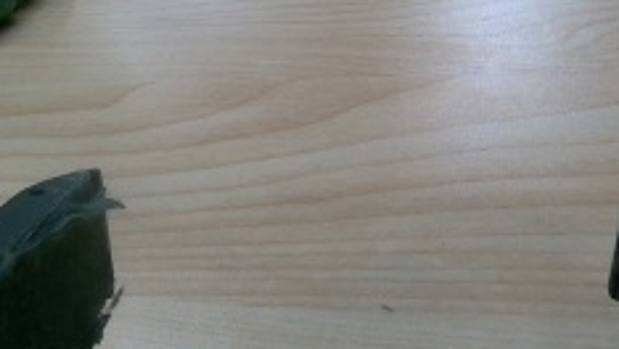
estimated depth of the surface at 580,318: 12.3 centimeters
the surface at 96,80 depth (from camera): 21.7 centimeters
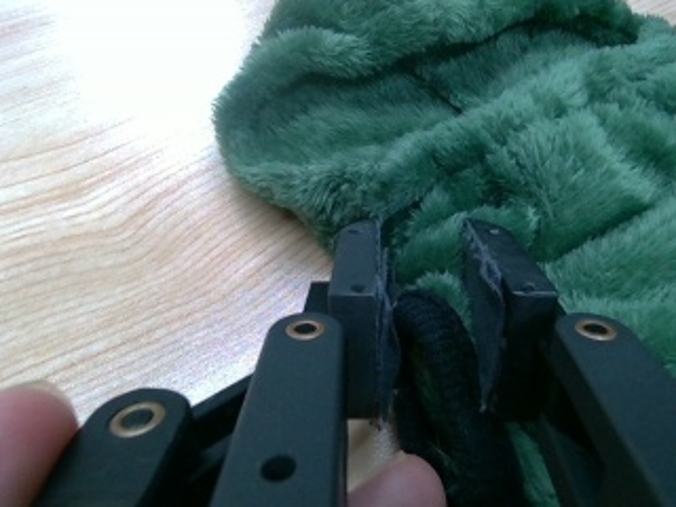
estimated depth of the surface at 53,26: 15.9 centimeters
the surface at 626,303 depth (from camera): 8.3 centimeters
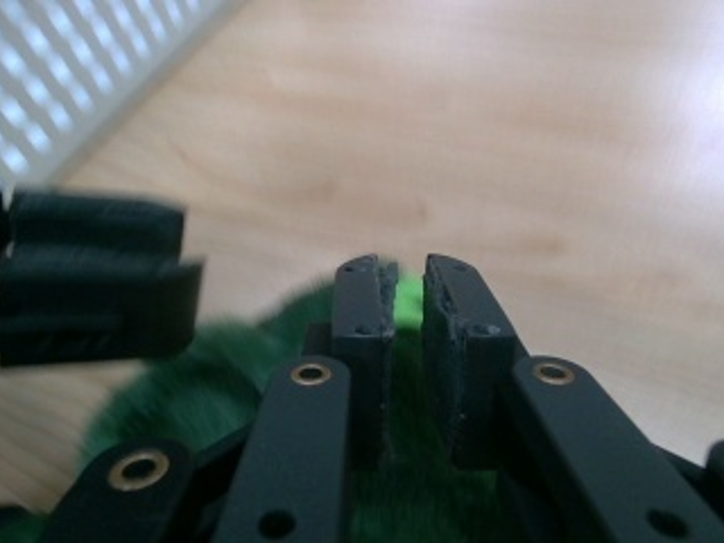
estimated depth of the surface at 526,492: 6.5 centimeters
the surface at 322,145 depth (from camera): 21.8 centimeters
